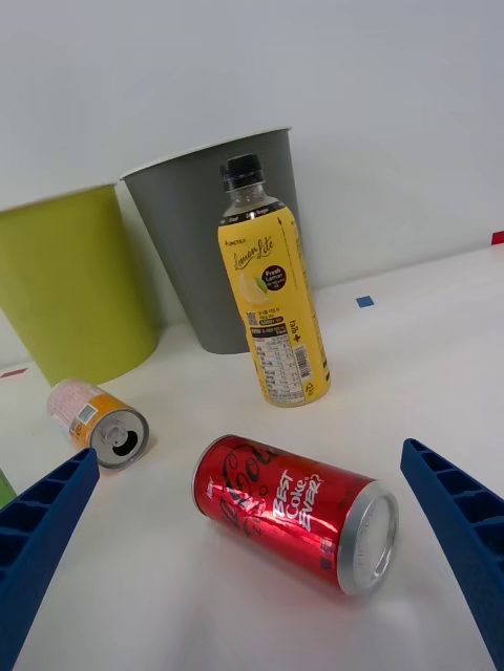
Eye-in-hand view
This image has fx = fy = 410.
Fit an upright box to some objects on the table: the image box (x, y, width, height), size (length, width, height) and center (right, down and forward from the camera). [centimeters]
- red soda can: [192, 435, 206, 159]; [10.5, 4.3, 5.4]; [1.7, 9.6, 21.9] cm

